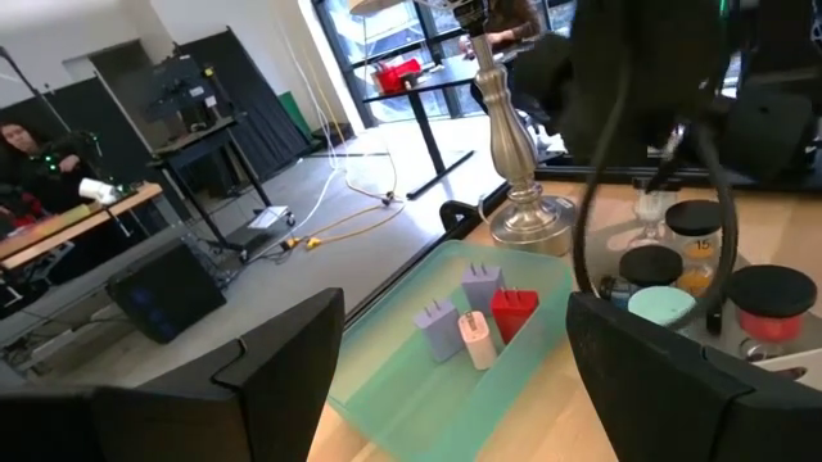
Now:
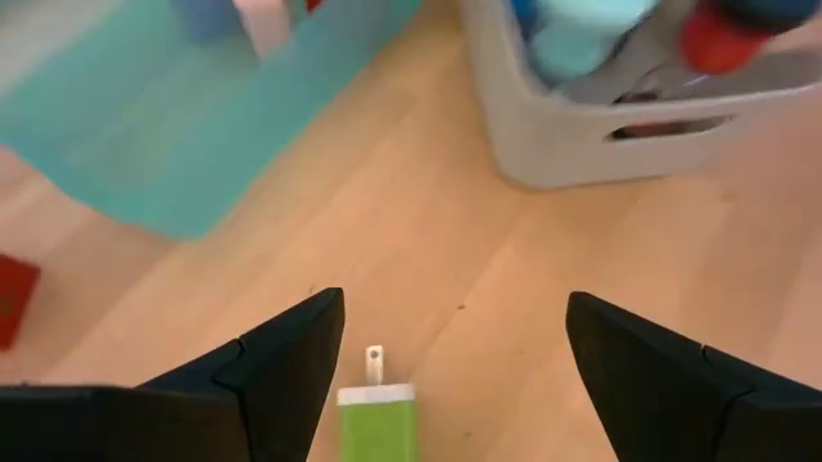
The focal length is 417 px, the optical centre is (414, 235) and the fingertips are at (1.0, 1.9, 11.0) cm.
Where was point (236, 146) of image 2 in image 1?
[472, 427]
